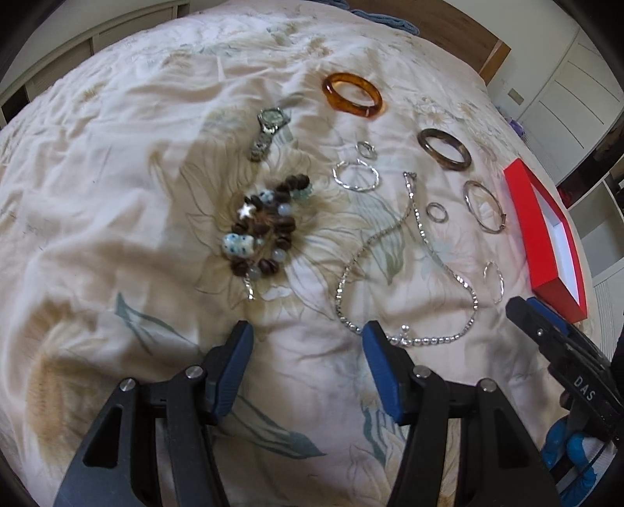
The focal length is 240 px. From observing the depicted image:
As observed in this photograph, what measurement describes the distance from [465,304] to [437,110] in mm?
317

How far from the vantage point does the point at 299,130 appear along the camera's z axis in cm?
17.6

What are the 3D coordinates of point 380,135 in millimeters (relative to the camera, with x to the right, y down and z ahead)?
(73, -130, 213)

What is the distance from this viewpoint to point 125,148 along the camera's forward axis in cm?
11.3

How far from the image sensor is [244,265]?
0.409 ft

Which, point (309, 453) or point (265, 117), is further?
point (265, 117)

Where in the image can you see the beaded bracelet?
(265, 230)

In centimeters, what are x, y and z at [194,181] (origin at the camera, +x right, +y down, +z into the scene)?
(-6.2, -4.4, 11.5)

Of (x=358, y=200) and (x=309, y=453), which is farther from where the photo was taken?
(x=358, y=200)

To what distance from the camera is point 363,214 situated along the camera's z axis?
0.157 m

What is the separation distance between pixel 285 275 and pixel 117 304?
8.7 centimetres

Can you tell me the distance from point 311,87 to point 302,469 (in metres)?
0.296

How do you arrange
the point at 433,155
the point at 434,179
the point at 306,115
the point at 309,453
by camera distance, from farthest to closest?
1. the point at 433,155
2. the point at 434,179
3. the point at 306,115
4. the point at 309,453

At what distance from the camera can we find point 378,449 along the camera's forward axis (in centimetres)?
8.8

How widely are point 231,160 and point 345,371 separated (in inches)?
5.49

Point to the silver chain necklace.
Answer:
(421,234)

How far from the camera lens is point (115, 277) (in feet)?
0.263

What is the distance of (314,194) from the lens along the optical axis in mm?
155

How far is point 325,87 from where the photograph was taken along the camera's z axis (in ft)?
0.703
